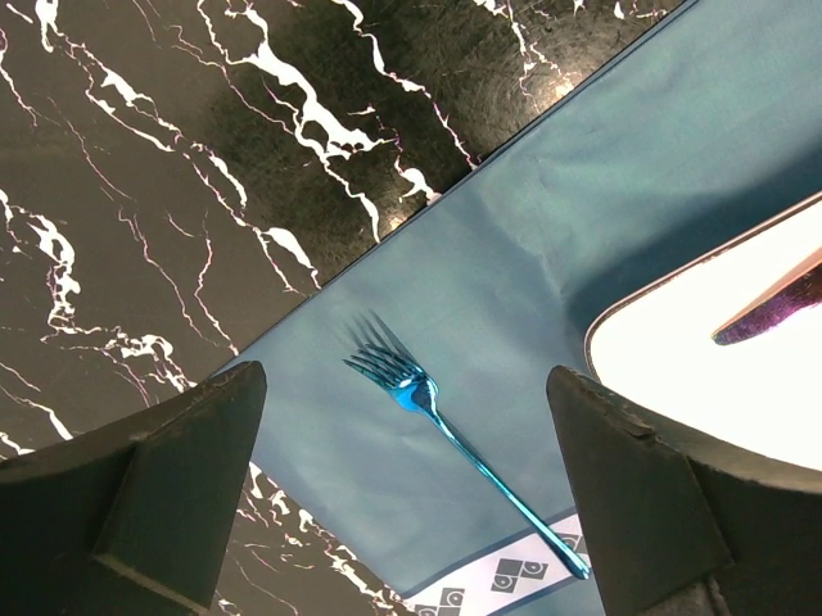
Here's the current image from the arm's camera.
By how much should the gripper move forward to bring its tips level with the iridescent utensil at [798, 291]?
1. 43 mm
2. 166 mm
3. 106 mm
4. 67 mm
4
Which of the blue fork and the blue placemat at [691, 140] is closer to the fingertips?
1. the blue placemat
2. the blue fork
2
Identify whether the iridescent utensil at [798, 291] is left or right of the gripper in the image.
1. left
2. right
2
